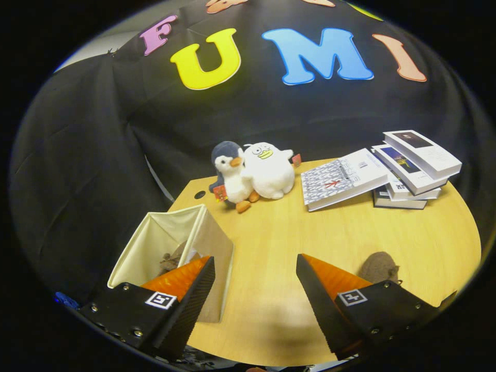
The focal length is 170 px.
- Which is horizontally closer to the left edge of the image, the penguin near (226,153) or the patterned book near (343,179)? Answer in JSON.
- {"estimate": "the penguin"}
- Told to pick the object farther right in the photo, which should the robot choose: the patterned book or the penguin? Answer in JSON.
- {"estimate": "the patterned book"}
